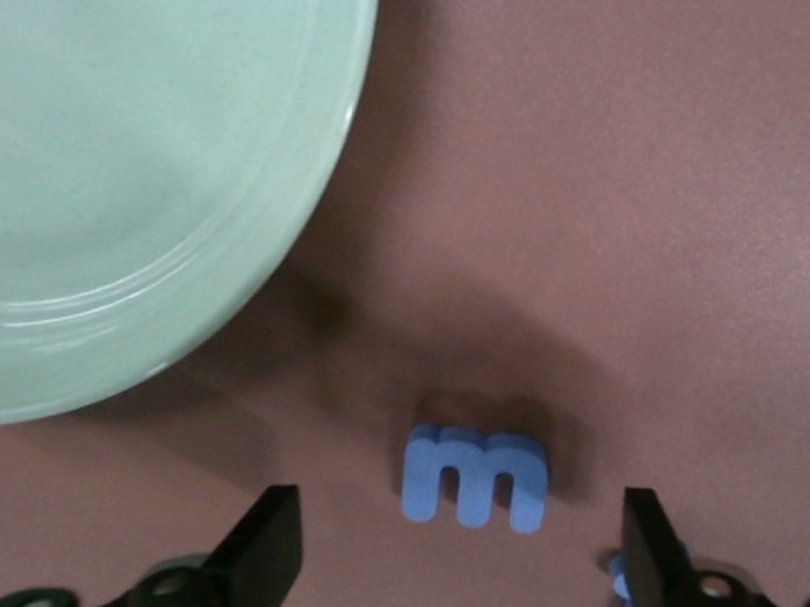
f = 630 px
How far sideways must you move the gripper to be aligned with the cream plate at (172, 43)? Close to 60 millimeters left.
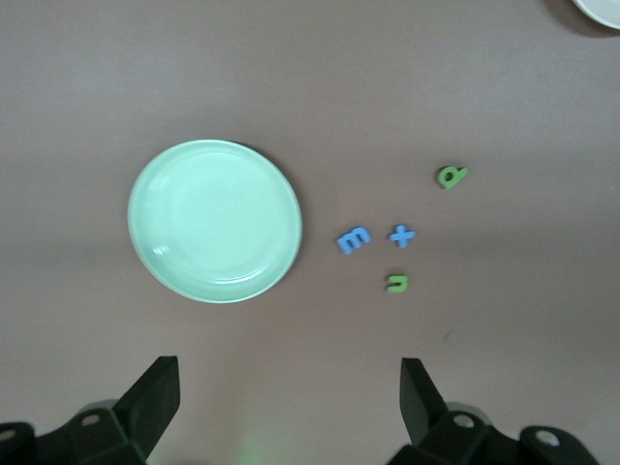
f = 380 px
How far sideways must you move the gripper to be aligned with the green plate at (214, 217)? Close to 111 millimeters left.
